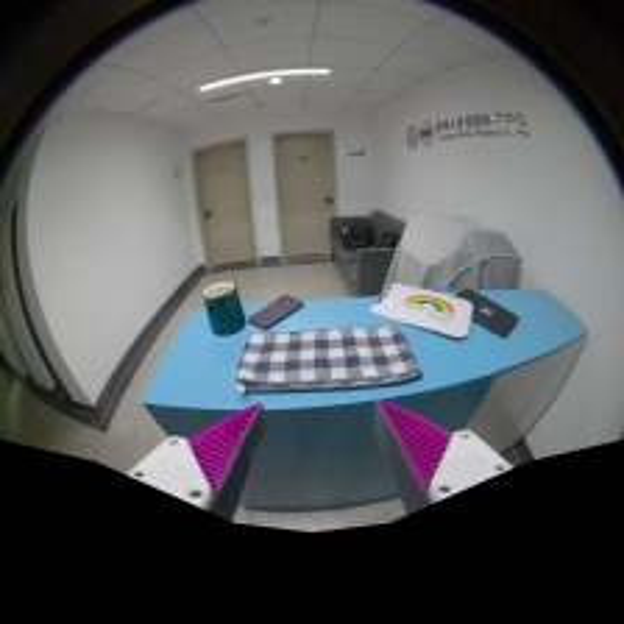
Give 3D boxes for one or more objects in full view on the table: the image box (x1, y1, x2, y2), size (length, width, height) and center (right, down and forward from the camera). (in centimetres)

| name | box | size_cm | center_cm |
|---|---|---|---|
| checkered cloth | [237, 326, 421, 393] | [37.1, 17.3, 2.5] | [3.2, 9.8, 51.6] |

